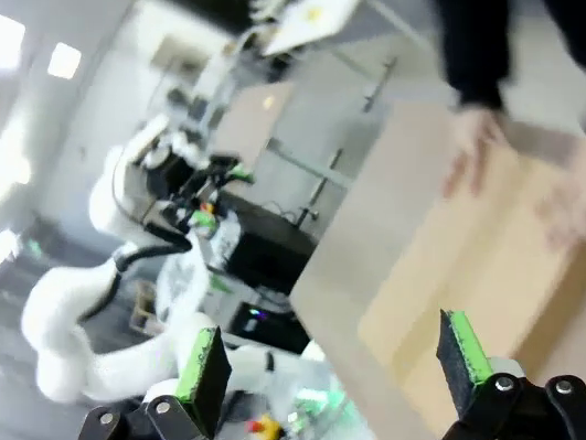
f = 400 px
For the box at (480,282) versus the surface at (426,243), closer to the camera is the box at (480,282).
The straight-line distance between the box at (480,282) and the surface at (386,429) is 0.31 m.
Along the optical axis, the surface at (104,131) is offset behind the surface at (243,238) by 2.97 m.
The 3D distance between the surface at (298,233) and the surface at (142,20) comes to 3.96 m.
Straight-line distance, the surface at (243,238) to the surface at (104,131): 3.93 m.
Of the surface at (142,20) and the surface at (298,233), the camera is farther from the surface at (142,20).
